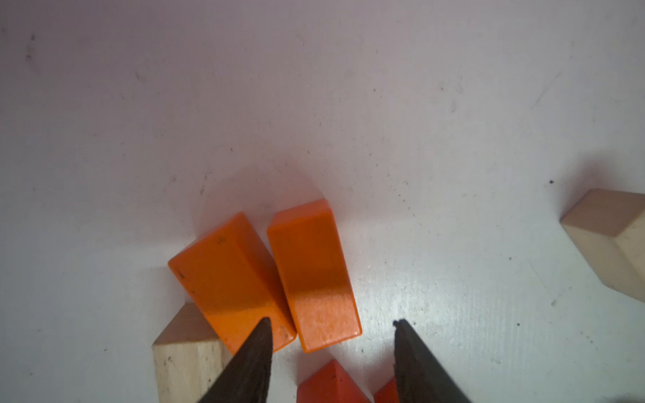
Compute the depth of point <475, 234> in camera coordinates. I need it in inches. approximately 5.6 in
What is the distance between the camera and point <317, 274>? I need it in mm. approximately 111 mm
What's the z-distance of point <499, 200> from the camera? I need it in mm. approximately 139 mm
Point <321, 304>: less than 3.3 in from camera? no
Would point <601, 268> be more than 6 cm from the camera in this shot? yes
